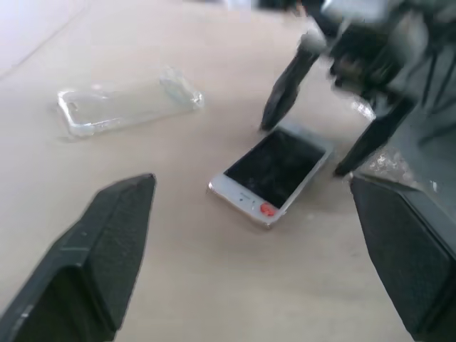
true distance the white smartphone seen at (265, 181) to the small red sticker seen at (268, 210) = 2.7cm
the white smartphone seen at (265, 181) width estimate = 5.4cm
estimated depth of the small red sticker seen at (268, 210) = 19.9cm
